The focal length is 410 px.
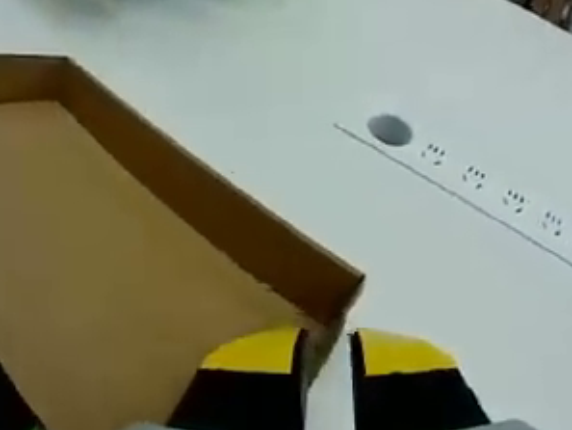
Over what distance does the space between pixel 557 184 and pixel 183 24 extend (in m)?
0.453

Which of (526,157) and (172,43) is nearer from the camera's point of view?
(526,157)

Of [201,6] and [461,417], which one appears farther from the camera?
[201,6]

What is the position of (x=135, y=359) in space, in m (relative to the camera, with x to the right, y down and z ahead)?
(-0.062, 0.061, 0.153)

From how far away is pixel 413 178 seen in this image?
12.54 inches

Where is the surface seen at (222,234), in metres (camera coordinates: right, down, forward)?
(-0.038, 0.012, 0.240)

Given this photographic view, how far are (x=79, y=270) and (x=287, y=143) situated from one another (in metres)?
0.201

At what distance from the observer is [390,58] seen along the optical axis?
1.420ft

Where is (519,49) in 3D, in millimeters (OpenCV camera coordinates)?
(355, -244, 507)

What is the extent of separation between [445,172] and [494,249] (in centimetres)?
8.2

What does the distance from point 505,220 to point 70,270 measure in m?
0.307

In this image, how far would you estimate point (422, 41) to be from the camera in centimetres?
47.4

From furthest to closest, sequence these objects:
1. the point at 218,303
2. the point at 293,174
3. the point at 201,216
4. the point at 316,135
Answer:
the point at 316,135
the point at 293,174
the point at 201,216
the point at 218,303

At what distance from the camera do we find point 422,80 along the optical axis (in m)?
0.413

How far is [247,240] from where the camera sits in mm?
232

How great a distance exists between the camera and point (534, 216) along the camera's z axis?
0.301 meters

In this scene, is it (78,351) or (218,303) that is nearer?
(78,351)

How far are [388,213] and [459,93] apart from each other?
206 mm

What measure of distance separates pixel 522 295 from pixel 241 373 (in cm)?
24.4

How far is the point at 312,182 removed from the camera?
0.307 meters

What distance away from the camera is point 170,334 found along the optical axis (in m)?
0.177

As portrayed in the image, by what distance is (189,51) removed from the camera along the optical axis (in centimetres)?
40.4

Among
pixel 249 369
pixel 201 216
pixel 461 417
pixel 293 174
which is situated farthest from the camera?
pixel 293 174
